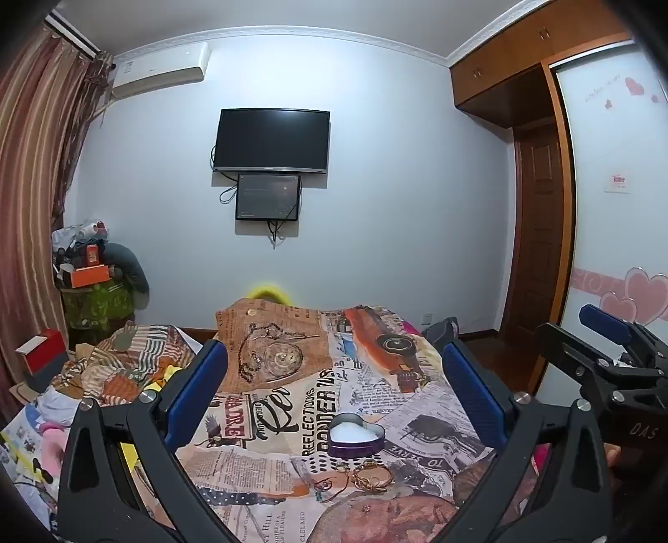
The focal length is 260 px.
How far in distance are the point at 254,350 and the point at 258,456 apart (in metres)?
0.469

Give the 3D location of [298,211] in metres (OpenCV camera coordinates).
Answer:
(-0.235, -0.371, 1.630)

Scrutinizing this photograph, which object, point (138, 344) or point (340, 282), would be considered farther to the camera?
point (340, 282)

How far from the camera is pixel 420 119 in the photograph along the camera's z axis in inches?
65.78

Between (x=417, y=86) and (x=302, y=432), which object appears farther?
(x=417, y=86)

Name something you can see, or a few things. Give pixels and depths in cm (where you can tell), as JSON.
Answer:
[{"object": "newspaper-print cloth", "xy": [267, 460], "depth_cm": 32.2}, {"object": "red box", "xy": [42, 351]}, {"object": "wooden wardrobe", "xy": [543, 251], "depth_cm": 158.0}, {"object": "thin cord bracelet", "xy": [330, 487]}, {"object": "TV", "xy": [272, 140], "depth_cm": 144.8}, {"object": "small ring", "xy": [341, 466]}]

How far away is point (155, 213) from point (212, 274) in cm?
61.2

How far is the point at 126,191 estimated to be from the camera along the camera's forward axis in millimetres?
1345

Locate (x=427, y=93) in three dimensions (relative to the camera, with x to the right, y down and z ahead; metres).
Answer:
(0.758, -1.434, 1.640)

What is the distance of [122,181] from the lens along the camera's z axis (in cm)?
132.3

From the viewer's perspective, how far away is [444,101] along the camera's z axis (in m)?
1.678

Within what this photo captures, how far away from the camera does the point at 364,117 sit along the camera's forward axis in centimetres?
159.9

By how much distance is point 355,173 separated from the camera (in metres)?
1.661

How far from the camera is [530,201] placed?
168.6 cm

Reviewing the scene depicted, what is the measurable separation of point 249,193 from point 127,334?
108.0cm

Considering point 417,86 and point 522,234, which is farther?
point 522,234

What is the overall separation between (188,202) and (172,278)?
1.753 feet

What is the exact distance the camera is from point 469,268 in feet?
6.475
